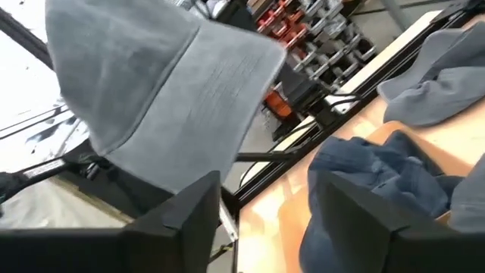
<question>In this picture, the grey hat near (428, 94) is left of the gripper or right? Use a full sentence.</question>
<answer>Horizontally, the grey hat near (428, 94) is offset from the gripper to the right.</answer>
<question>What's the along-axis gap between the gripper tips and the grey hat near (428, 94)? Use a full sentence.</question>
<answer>In the pointing direction, the distance still to close between the jaws and the grey hat near (428, 94) is 315 mm.</answer>
